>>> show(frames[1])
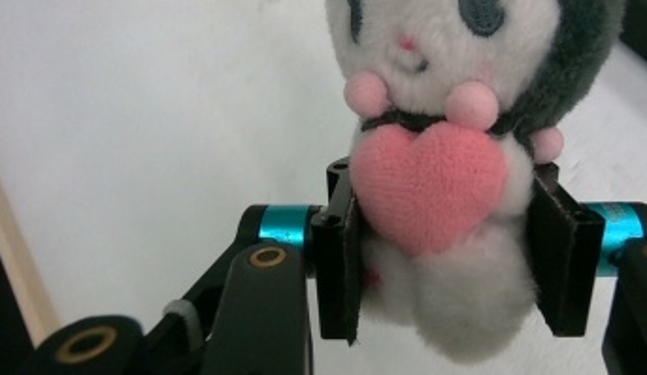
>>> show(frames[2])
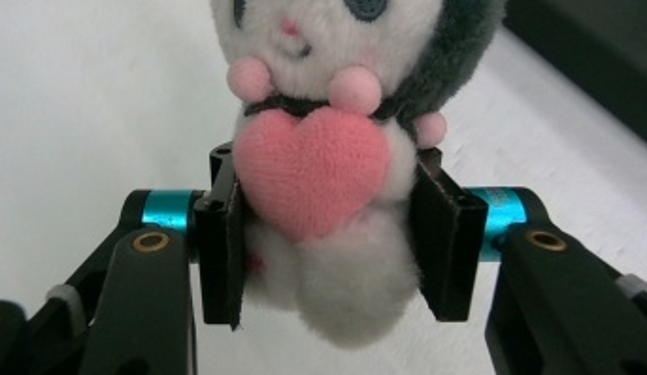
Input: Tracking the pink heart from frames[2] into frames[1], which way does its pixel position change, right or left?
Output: right
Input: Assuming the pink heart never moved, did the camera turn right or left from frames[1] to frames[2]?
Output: right
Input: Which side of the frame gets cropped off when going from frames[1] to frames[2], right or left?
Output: left
